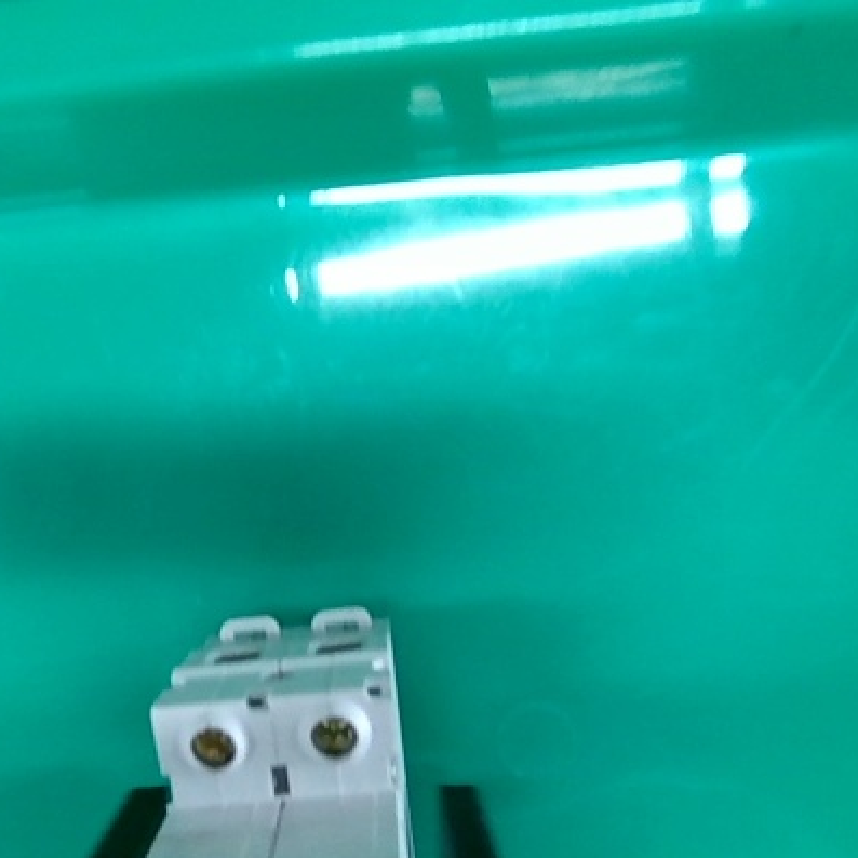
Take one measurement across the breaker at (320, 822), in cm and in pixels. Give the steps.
Physical span ≈ 3.6 cm
Edges: (165, 822), (407, 822)
Span in the image = 407 - 165 = 242 px
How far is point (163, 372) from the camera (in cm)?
15.7
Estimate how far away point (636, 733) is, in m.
0.166
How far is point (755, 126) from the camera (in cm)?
14.3
